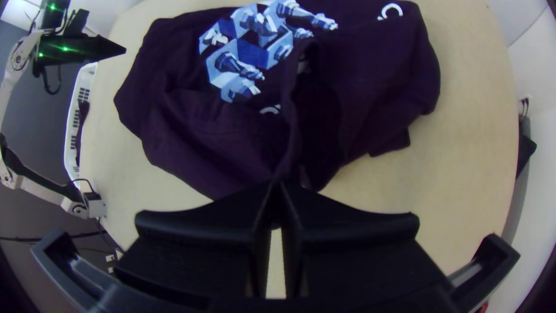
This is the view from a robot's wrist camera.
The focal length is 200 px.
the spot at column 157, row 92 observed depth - 0.295 meters
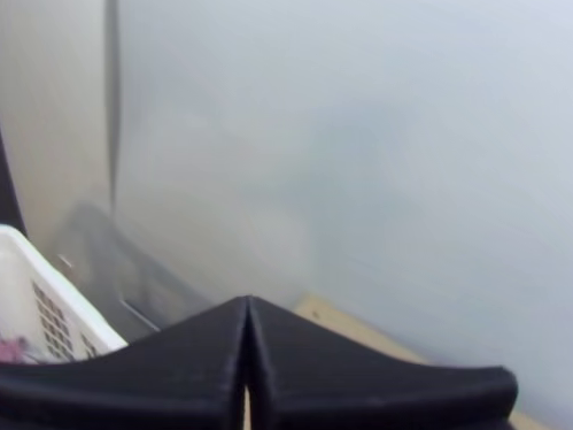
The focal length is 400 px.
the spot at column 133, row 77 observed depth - 0.502 meters
